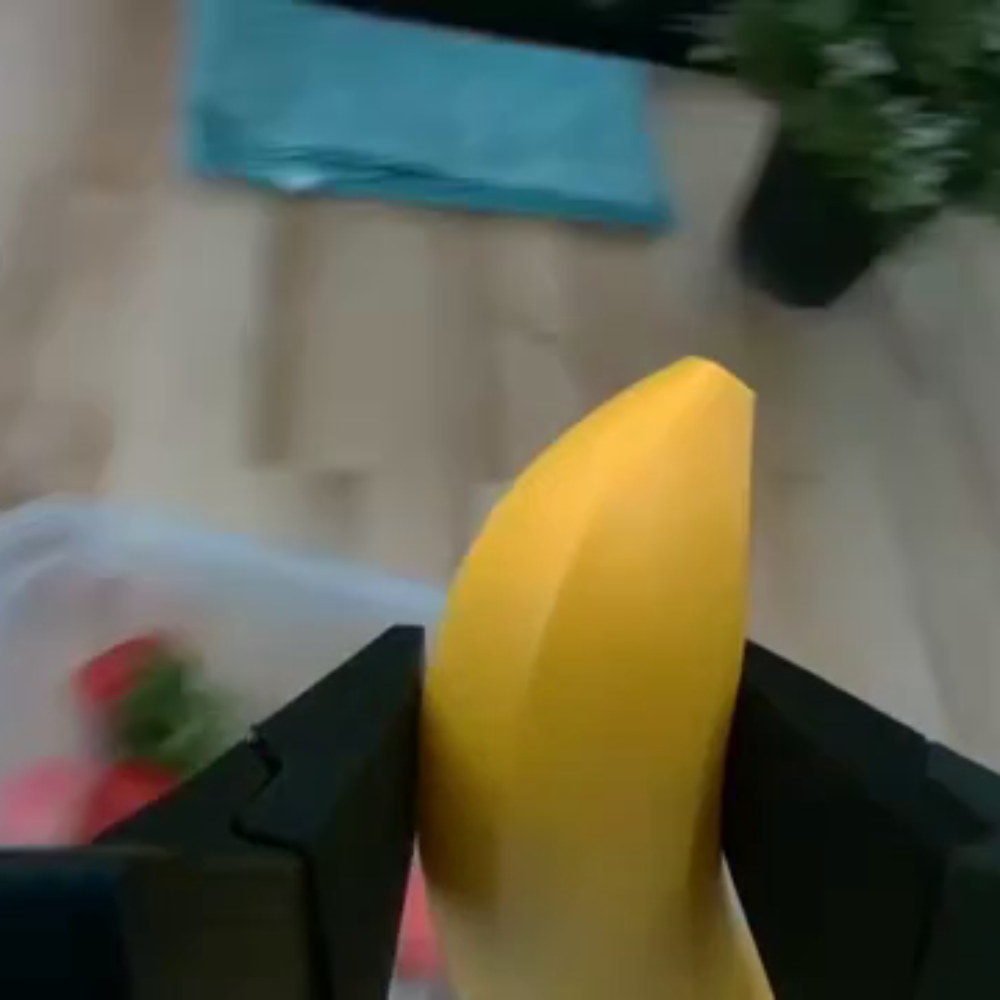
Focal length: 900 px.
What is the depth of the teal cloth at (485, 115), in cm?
45.4
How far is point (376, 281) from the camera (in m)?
0.398
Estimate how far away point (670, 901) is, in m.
0.092
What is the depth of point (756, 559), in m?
0.365
